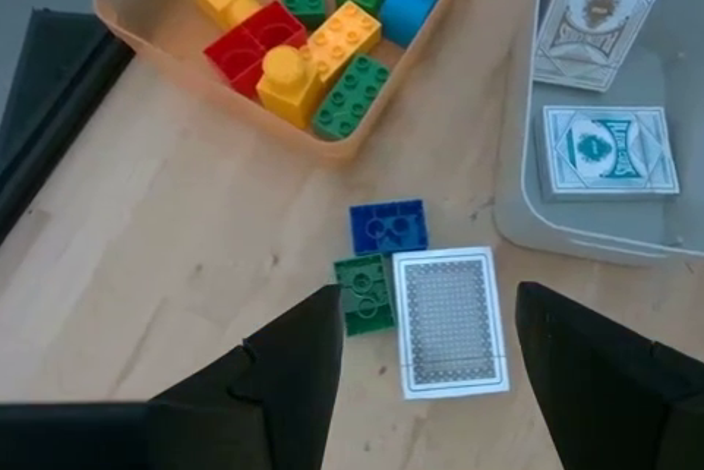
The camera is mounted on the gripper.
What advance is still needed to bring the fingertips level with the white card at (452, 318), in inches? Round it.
Around 6 in
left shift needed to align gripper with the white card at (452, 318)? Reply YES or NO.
NO
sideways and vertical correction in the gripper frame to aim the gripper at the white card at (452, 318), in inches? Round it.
Right 1 in, down 4 in
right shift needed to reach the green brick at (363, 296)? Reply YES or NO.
NO
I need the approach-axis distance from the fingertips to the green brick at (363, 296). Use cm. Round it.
Around 16 cm
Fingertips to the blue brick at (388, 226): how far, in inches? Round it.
Around 8 in
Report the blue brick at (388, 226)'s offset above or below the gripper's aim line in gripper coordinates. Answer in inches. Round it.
Down 2 in
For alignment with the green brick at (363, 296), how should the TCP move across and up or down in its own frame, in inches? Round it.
Left 1 in, down 4 in
